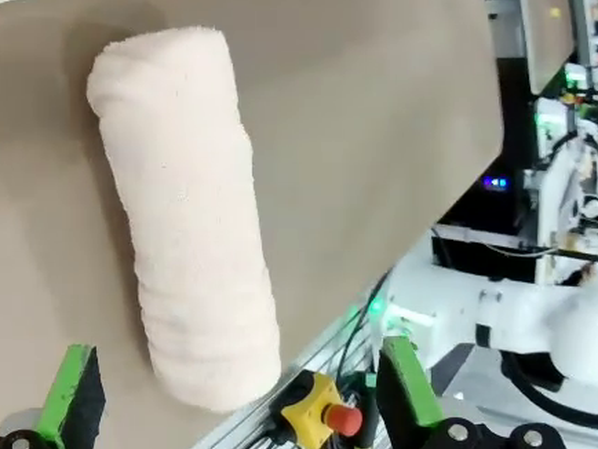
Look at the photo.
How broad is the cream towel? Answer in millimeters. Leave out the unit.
66

